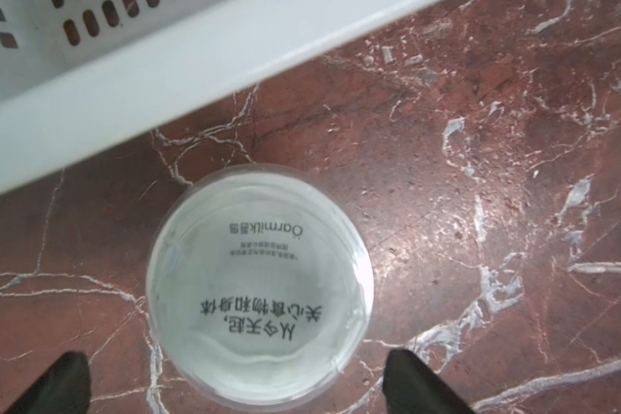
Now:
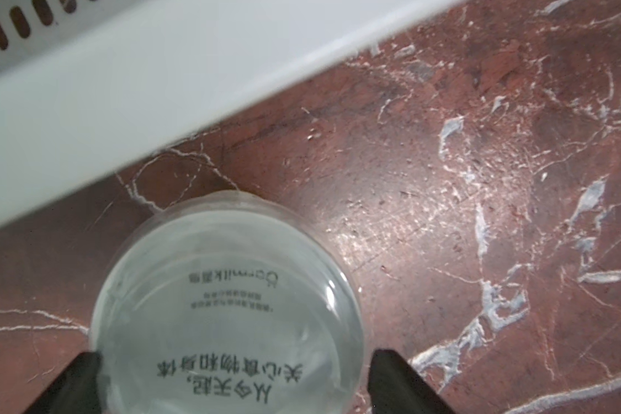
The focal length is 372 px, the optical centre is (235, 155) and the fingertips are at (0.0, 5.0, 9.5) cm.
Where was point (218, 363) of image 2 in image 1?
[251, 305]
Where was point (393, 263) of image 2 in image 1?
[401, 246]
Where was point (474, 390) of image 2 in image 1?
[474, 369]
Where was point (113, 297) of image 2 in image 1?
[167, 243]
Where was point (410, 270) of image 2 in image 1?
[416, 253]
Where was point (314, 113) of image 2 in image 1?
[335, 110]
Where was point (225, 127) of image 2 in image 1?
[257, 119]
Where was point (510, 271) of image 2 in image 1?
[506, 258]
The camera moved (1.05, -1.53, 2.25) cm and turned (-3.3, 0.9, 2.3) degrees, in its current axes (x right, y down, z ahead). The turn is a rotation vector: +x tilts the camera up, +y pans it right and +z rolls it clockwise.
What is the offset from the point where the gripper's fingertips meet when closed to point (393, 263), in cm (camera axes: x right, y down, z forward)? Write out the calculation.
Same point in image 1: (401, 246)
Lens distortion: small
Without the rotation = (401, 246) rotated by (3.3, -0.9, -2.3) degrees = (395, 217)
Shift in y = 217 - 263 = -46 px
Pixels from centre = 217 - 155 = 62 px
Depth = (focal length * move down - pixels from centre * move ahead) / shift = (372 * (-1.53) - 62 * 2.25) / (-46) = (-569.16 - 139.5) / (-46) = -708.66 / (-46) = 15.4 cm
Right of the camera ≈ 6.6 cm
Down from the camera ≈ 4.2 cm
From the fingertips = (right, down, depth) - fingertips = (6.6, 4.2, 15.4) - (0.0, 5.0, 9.5) = (6.6, -0.8, 5.9) cm
Between the fingers? no
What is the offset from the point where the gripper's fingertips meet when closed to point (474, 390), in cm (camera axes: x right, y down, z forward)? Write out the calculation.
Same point in image 1: (474, 369)
Lens distortion: small
Without the rotation = (474, 369) rotated by (3.3, -0.9, -2.3) degrees = (467, 330)
Shift in y = 330 - 390 = -60 px
Pixels from centre = 330 - 155 = 175 px
Depth = (focal length * move down - pixels from centre * move ahead) / shift = (372 * (-1.53) - 175 * 2.25) / (-60) = (-569.16 - 393.75) / (-60) = -962.91 / (-60) = 16.0 cm
Right of the camera ≈ 10.3 cm
Down from the camera ≈ 9.4 cm
From the fingertips = (right, down, depth) - fingertips = (10.3, 9.4, 16.0) - (0.0, 5.0, 9.5) = (10.3, 4.4, 6.5) cm
Between the fingers? no
